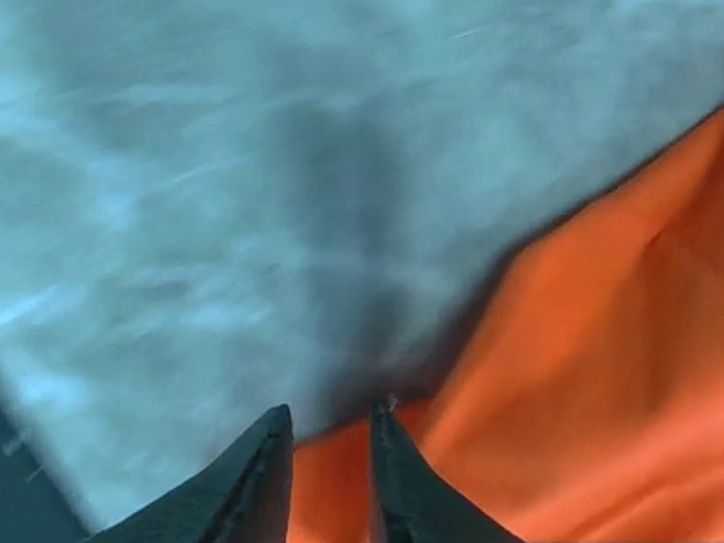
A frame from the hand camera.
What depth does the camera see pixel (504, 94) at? 6 inches
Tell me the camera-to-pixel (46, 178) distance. 6 inches
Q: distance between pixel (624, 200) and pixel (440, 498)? 3 inches
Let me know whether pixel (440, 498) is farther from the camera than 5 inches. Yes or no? no
